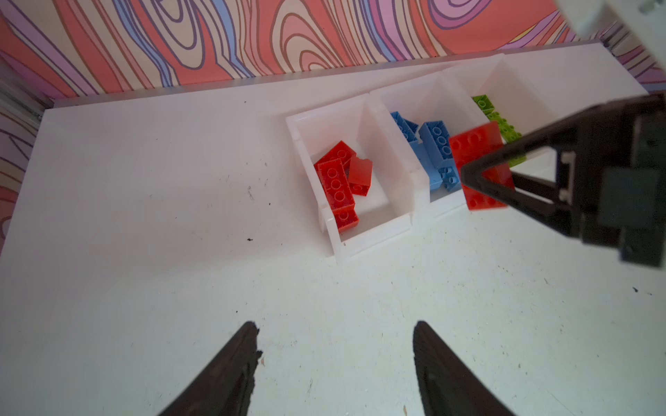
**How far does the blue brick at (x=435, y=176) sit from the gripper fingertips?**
Approximately 28.6 centimetres.

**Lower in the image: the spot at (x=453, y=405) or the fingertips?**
In the image, the spot at (x=453, y=405) appears lower than the fingertips.

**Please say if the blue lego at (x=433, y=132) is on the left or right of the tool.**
I'd say right.

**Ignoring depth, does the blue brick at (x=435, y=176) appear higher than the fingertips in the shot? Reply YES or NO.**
YES.

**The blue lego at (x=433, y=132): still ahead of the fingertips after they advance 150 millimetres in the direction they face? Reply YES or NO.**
YES

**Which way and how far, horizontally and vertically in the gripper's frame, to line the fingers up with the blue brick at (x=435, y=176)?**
It's 14.5 centimetres right and 2.7 centimetres down.

